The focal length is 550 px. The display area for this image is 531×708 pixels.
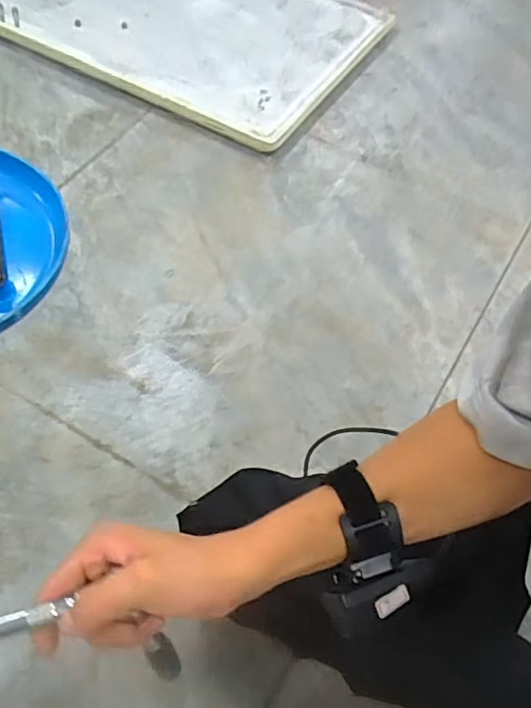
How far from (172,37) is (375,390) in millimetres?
1015

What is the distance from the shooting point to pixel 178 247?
1030 millimetres

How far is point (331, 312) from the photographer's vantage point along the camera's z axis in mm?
961

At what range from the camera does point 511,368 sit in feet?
1.080

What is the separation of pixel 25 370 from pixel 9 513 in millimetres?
239

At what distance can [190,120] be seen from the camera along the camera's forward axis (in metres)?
1.225

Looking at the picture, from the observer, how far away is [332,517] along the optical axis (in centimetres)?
32.0

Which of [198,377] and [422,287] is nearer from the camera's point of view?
[198,377]

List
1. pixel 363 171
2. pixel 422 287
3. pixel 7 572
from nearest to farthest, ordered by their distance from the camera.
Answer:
1. pixel 7 572
2. pixel 422 287
3. pixel 363 171

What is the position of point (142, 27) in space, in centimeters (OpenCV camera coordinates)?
(-30.1, -76.0, 145.0)

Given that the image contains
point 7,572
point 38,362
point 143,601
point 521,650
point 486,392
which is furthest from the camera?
point 38,362

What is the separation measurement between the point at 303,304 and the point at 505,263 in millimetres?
394

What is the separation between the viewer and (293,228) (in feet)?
3.534

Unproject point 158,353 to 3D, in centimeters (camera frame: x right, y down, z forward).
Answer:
(-17.7, 0.8, 90.3)

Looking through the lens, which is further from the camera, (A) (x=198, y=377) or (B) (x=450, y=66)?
(B) (x=450, y=66)

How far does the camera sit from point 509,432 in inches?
12.55

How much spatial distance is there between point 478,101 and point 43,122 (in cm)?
94.1

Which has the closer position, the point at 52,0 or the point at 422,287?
the point at 422,287

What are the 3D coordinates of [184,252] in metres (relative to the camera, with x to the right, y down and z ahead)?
(-0.148, -0.169, 1.025)

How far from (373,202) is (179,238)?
39.2cm

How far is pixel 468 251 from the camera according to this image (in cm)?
108.2

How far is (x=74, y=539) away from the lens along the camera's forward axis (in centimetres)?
70.4

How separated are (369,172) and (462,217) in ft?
0.689
